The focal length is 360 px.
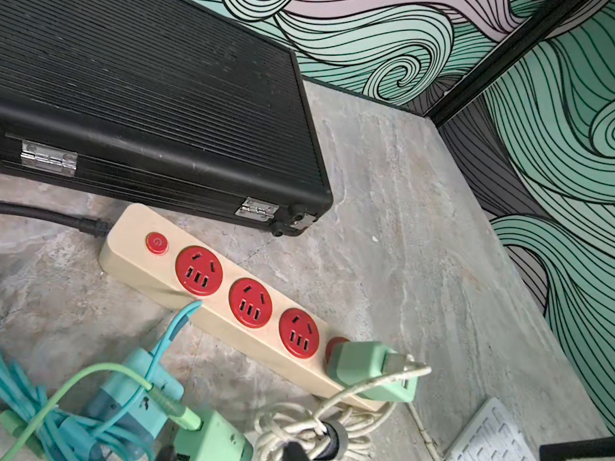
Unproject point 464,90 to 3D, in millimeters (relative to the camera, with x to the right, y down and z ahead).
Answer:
(283, -244, 772)

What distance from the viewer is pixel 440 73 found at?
0.740 meters

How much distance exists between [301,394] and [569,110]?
642 mm

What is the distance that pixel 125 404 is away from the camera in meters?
0.169

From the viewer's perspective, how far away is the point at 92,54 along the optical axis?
23.6 cm

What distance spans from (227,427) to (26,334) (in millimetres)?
133

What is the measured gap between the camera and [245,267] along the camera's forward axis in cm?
31.2

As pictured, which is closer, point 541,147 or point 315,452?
point 315,452

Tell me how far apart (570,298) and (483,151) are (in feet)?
0.899

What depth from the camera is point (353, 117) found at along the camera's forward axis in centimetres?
58.1

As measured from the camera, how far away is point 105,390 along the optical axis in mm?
176

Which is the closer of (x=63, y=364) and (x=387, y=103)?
(x=63, y=364)

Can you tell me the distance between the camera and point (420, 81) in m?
0.735

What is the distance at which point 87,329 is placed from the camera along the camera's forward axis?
205mm

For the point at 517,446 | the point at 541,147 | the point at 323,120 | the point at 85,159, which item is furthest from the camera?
the point at 541,147

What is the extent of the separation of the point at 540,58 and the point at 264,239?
0.620 m

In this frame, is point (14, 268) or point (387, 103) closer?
point (14, 268)

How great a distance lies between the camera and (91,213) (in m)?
0.244

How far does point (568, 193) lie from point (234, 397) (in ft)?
2.123

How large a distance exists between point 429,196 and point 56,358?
54.2 cm

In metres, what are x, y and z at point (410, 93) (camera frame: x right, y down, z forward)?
(0.183, -0.240, 0.751)

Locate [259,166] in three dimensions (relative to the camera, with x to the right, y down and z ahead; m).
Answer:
(-0.041, -0.048, 0.289)

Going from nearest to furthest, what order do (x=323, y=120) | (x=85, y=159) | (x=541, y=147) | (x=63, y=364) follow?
(x=63, y=364) → (x=85, y=159) → (x=323, y=120) → (x=541, y=147)
